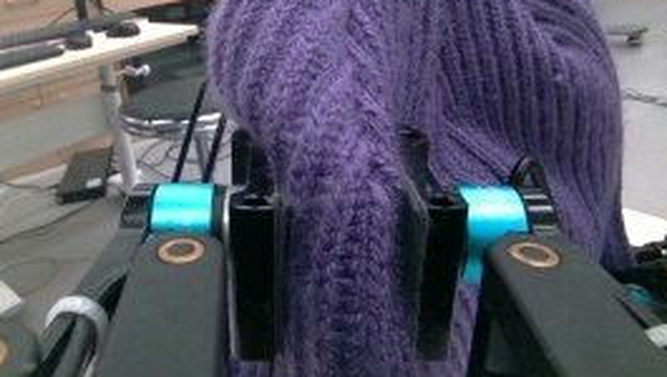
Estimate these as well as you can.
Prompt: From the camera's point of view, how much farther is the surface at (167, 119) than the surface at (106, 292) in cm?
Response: 93.1 cm behind.

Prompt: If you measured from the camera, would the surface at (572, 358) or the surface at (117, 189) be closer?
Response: The surface at (572, 358) is in front.

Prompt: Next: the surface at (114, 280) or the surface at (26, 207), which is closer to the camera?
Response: It's the surface at (114, 280).

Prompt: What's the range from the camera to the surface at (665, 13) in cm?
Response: Depth: 358.0 cm.

